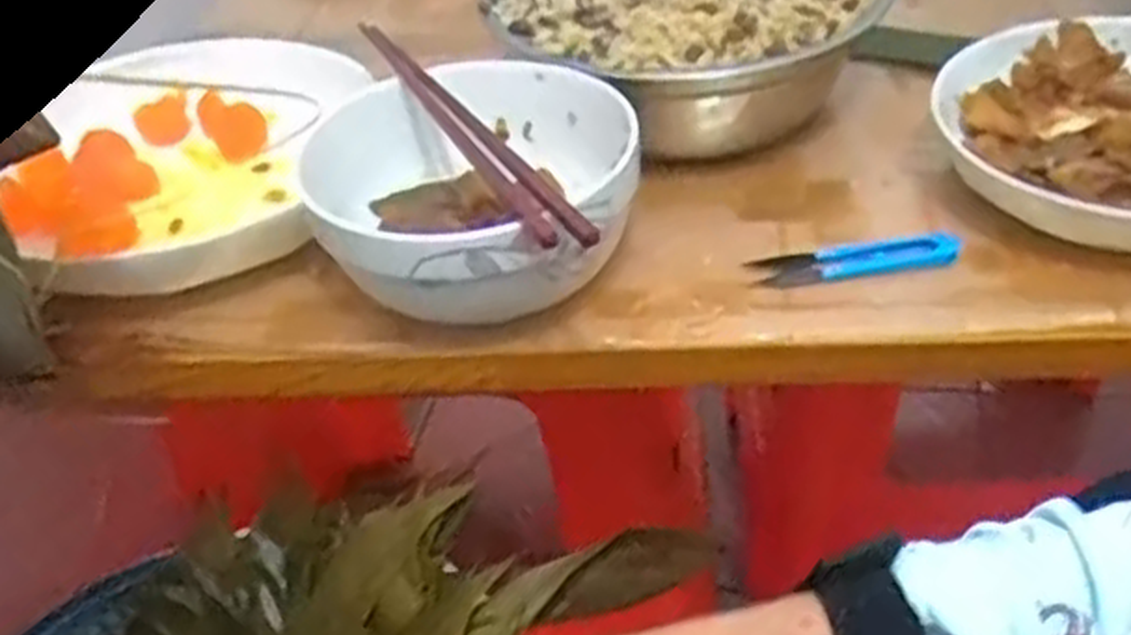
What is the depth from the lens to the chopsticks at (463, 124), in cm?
50.1
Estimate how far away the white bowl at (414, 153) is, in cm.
52.1
